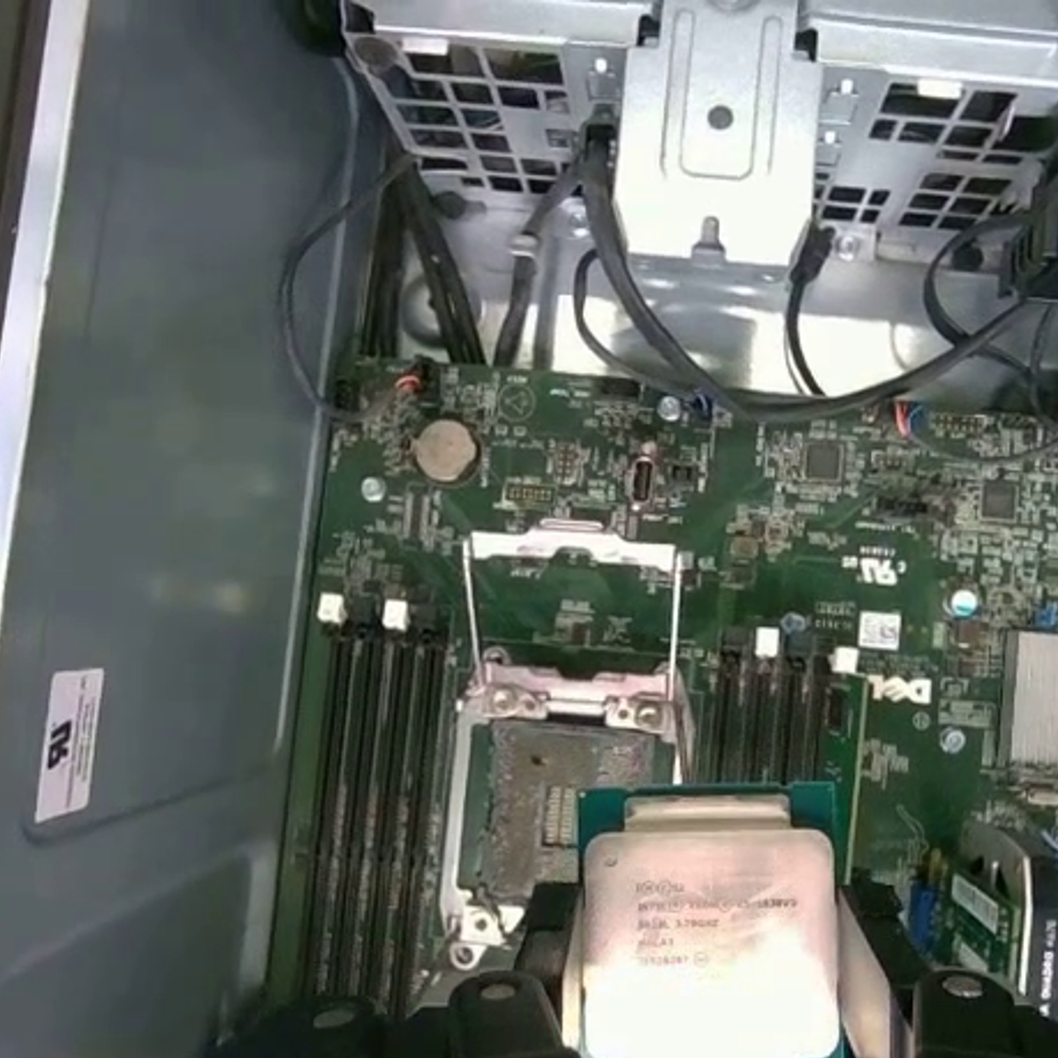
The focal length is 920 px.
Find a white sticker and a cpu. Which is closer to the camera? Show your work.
White sticker: at (67, 743), depth: about 18.6 cm
Cpu: at (701, 920), depth: about 15.5 cm
Compare the depths: 15.5 < 18.6
Closer: cpu
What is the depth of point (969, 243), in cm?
31.6
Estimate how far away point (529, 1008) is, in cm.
10.4
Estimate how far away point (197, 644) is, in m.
0.235
